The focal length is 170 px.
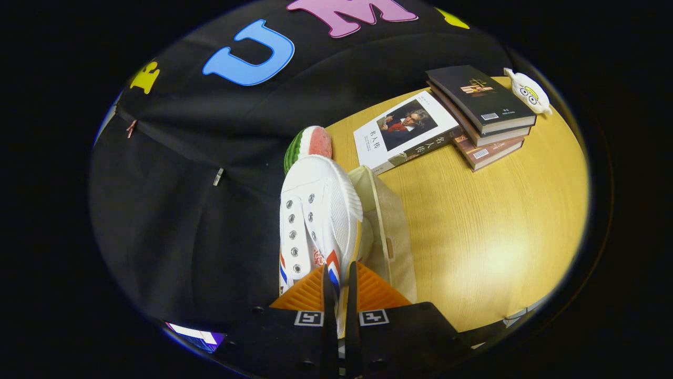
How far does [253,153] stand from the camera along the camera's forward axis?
813 millimetres

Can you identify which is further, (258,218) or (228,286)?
(258,218)

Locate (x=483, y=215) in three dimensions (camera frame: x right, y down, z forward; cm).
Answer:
(28.6, 4.3, 25.6)

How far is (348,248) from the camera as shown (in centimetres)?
13.6

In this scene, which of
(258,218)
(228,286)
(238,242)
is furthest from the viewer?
(258,218)

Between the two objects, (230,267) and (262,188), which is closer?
(230,267)

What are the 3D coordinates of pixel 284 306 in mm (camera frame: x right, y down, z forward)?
(-33, 74, 77)

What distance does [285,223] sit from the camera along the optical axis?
0.159 meters

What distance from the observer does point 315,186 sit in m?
0.160

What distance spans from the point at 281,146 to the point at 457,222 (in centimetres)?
84.9

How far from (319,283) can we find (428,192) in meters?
0.333

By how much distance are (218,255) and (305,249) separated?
0.819m

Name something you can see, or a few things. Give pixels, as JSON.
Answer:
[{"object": "black cloth wall", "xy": [174, 210]}]

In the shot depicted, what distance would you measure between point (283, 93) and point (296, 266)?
0.704 metres

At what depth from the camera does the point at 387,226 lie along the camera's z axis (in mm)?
224

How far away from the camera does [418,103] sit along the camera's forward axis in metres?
0.356

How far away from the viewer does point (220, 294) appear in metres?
0.546

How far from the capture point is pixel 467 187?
297mm
